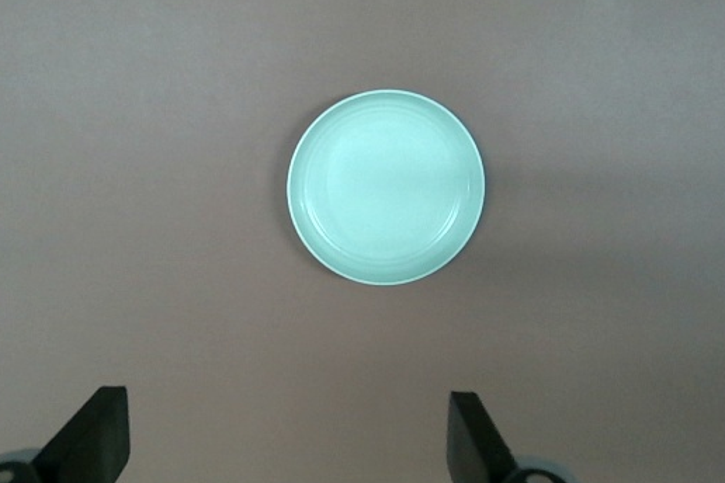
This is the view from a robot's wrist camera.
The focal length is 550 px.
Grasp planning: width of the pale green plate located at (384,187)? Just about 20.3 centimeters.
How much distance separates the camera from the pale green plate located at (384,187)? It's 56.5 centimeters away.
